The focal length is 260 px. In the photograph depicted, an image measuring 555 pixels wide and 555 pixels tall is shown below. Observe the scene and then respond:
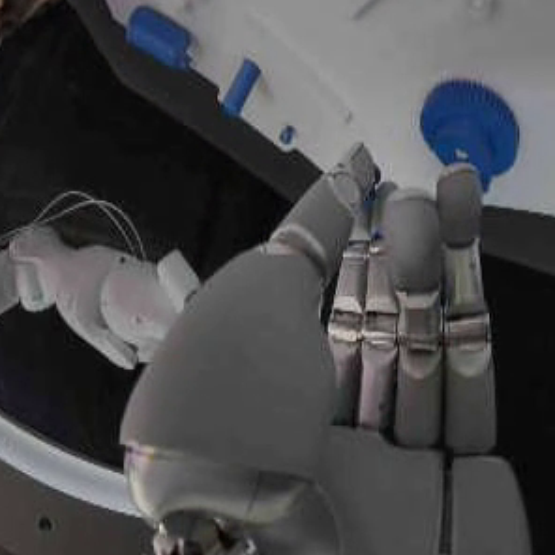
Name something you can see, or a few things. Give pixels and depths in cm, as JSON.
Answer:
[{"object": "blue gear", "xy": [469, 128], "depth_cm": 9.8}]

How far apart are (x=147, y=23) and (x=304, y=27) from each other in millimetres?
157

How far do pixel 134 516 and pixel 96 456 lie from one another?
43.2cm

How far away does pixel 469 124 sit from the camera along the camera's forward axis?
0.097m

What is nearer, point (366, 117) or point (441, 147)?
point (441, 147)

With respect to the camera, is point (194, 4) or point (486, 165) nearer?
point (486, 165)

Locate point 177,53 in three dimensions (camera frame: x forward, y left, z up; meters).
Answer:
(0.197, 0.098, 0.166)

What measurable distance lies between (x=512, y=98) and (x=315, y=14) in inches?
4.37

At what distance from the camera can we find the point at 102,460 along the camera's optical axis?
1.413 m

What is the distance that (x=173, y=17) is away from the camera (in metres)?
0.182

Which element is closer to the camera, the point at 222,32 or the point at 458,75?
the point at 458,75

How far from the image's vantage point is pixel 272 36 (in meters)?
0.150

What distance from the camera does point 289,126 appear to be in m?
0.243

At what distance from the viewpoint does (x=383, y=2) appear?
0.085 meters

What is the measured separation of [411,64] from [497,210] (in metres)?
0.167

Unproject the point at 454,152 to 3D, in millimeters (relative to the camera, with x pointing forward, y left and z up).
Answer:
(115, -98, 57)

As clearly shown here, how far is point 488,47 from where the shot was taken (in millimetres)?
68

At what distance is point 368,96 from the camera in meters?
0.155
